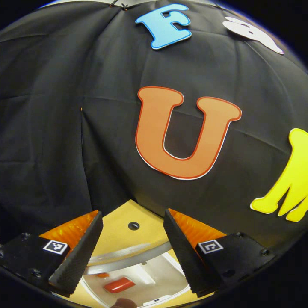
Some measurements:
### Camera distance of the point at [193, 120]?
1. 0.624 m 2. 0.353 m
2

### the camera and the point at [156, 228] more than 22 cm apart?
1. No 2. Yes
2

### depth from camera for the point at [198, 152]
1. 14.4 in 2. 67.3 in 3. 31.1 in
1

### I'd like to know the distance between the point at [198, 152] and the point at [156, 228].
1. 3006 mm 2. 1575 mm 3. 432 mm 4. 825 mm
3

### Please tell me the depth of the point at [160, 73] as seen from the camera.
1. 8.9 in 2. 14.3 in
2

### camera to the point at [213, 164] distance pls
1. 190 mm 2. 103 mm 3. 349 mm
3

